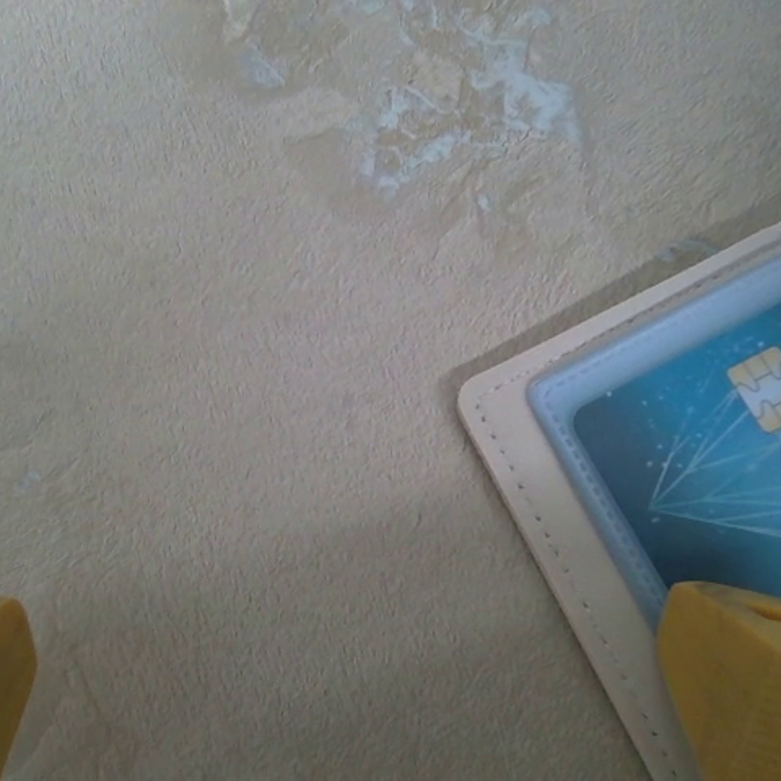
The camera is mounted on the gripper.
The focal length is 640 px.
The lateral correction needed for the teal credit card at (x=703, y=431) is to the right.
